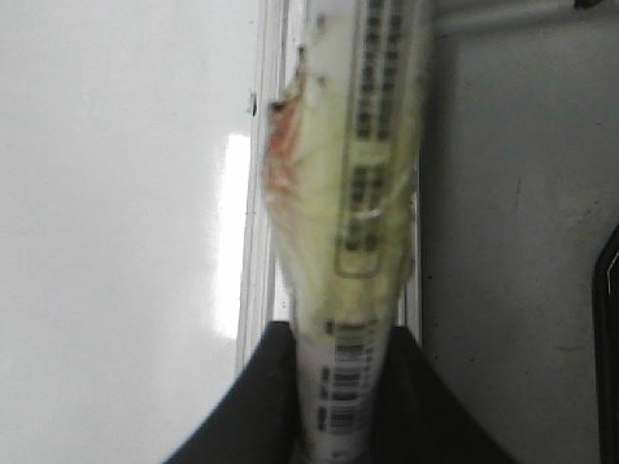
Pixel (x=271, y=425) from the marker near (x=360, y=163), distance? Straight line: 34 mm.
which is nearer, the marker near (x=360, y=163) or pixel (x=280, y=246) The marker near (x=360, y=163) is closest.
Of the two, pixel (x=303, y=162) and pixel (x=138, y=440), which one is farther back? Pixel (x=138, y=440), I'd say.
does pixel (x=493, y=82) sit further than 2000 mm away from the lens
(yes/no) No.
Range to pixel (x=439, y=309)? Looks like 1041 mm.
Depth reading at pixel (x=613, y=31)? The camera is 1065 mm from pixel (x=613, y=31).
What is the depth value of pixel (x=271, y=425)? Somewhere near 82 mm.
